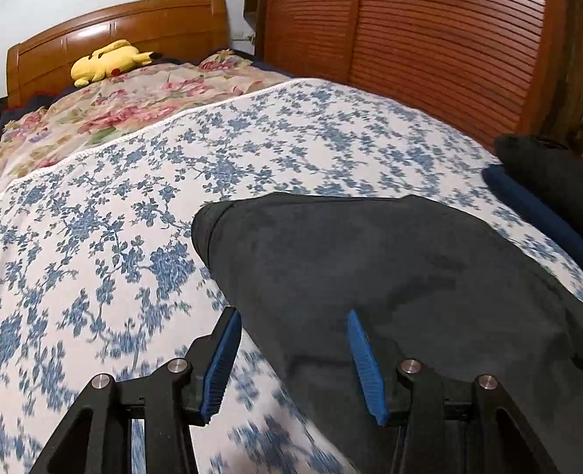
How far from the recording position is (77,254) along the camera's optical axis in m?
0.245

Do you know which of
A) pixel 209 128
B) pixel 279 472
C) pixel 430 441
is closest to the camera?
pixel 430 441

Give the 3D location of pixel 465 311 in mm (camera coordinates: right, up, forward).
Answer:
(107, -45, 138)

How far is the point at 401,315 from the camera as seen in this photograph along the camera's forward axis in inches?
5.21

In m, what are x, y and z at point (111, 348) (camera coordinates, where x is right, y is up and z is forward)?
(-0.152, -0.091, 0.176)

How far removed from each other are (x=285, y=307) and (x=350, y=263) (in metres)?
0.045

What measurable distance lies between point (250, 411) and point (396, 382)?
0.447 ft

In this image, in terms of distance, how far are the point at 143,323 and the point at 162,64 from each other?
4.470 feet

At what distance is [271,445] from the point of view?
0.466 feet

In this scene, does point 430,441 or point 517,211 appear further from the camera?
point 517,211

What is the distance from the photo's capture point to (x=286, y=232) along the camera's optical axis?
16.8cm

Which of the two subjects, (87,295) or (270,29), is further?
(270,29)

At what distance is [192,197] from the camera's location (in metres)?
0.333

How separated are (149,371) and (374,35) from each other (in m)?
1.022

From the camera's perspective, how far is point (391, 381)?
0.067 m

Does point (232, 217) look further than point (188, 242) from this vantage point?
No

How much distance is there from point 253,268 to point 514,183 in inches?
17.16

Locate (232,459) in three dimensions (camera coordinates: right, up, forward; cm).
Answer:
(-4.0, -14.4, 13.0)

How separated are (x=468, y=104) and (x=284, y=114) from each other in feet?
1.666

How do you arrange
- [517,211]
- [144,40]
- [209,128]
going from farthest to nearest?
[144,40]
[209,128]
[517,211]

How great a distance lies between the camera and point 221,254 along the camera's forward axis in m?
0.179

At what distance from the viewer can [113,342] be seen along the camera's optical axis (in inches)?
7.10

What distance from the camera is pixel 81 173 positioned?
37.3cm
